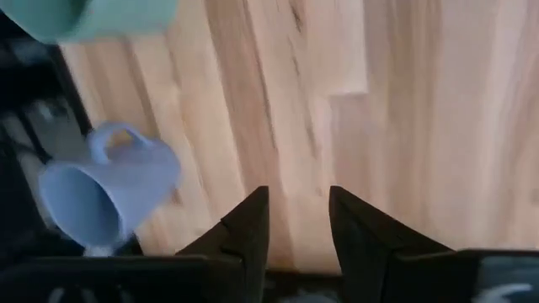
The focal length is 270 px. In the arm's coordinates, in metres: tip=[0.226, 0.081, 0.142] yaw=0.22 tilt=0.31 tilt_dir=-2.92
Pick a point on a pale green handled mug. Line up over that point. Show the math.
Pale green handled mug: pixel (56, 21)
Where the gripper would land: (338, 116)
Gap right in the image ≈ -0.203 m
Gap up in the image ≈ 0.077 m
Image right, in the arm's axes = (cos(yaw), sin(yaw)) = (cos(0.22), sin(0.22)) = (0.976, 0.218)
Image up, in the arm's axes = (-sin(yaw), cos(yaw)) = (-0.218, 0.976)
Move = gap right · image right + gap up · image up = -0.203 · (0.976, 0.218) + 0.077 · (-0.218, 0.976) = (-0.215, 0.031) m
Goal = tip + move = (0.226, 0.081) + (-0.215, 0.031) = (0.011, 0.112) m
Length of the move = √((-0.215)² + 0.031²) = 0.217 m
Lined up before the move (within 0.02 m)? 0.217 ≥ 0.02, so no
